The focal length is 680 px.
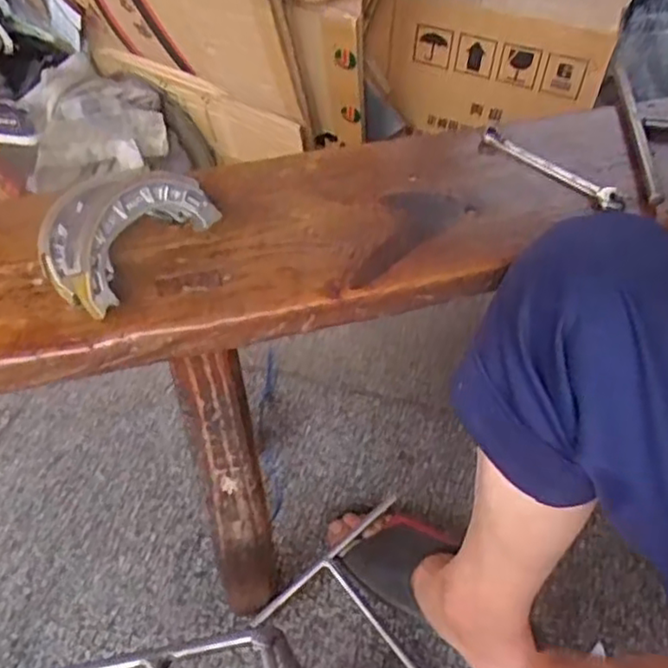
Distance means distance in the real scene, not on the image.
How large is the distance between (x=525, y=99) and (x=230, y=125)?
0.386 meters

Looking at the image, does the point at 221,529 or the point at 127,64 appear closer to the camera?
the point at 221,529

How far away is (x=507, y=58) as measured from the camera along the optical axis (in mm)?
799

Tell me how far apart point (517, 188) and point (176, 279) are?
24.5 centimetres

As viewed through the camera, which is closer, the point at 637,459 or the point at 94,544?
the point at 637,459

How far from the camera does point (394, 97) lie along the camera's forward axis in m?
0.867

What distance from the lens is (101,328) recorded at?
1.238 feet

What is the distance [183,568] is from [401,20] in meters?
0.662

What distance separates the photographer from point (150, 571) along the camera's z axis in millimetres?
703

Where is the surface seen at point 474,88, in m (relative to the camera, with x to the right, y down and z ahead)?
(0.177, -0.309, 0.854)

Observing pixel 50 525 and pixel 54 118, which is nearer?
pixel 50 525

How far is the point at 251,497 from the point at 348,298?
213 mm

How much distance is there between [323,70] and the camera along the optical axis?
78.3 cm

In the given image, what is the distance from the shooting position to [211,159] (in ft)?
3.292

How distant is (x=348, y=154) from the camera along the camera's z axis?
1.629 feet

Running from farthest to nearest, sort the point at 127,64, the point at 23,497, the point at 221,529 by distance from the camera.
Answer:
the point at 127,64, the point at 23,497, the point at 221,529

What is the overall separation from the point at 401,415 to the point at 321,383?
113 millimetres

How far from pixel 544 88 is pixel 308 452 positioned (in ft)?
1.714

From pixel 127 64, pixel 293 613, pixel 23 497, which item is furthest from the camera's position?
pixel 127 64

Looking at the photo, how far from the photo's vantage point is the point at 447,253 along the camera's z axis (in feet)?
1.402

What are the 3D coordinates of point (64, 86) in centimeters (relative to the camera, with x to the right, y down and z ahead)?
(-36.5, -33.6, 91.8)

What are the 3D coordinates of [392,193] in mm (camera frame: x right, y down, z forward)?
(40, -96, 463)

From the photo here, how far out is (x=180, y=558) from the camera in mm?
713
